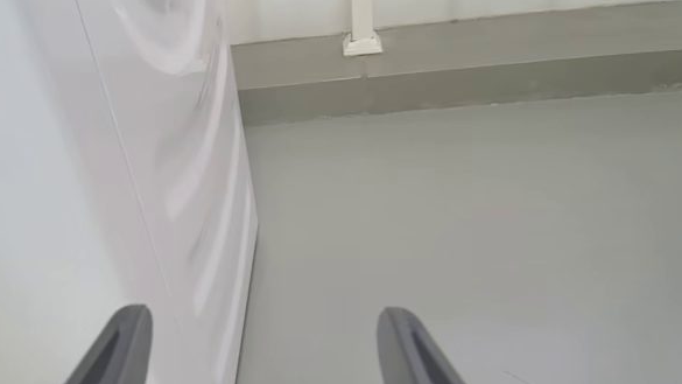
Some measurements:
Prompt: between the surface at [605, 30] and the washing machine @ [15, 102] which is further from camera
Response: the surface at [605, 30]

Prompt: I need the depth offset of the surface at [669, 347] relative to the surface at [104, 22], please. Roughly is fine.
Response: 33 cm

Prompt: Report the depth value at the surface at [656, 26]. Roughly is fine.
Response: 121 cm

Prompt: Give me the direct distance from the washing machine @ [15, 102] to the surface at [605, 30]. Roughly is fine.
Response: 117 cm

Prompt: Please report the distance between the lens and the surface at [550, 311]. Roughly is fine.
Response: 68 cm

